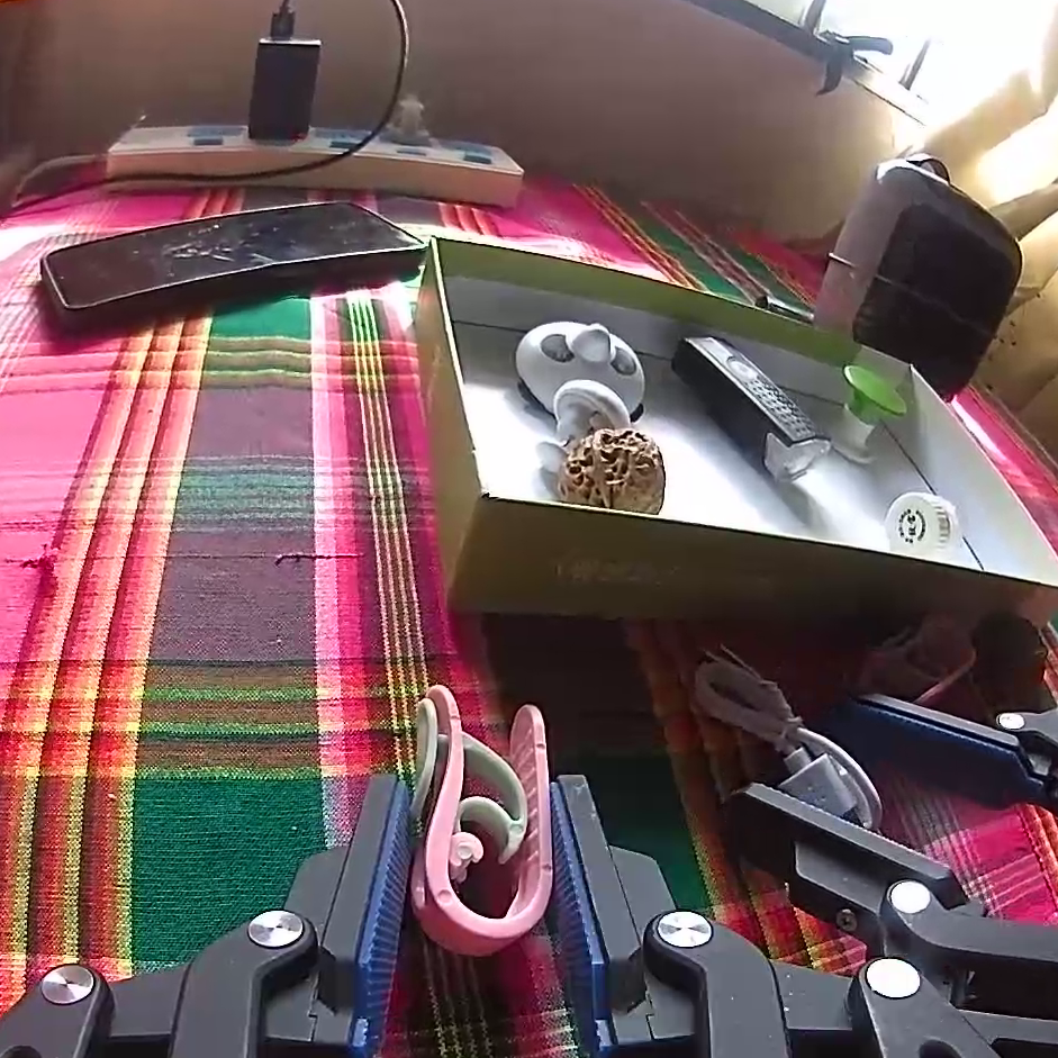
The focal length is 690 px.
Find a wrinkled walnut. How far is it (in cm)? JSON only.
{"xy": [608, 468], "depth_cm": 16.8}
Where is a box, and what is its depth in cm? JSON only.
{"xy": [733, 544], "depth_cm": 14.8}
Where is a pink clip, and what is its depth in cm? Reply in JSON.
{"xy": [464, 920], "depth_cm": 9.9}
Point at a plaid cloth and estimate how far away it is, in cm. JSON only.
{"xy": [65, 641], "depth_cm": 13.2}
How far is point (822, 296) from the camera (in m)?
0.324
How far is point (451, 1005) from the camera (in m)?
0.106
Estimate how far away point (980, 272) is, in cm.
27.1
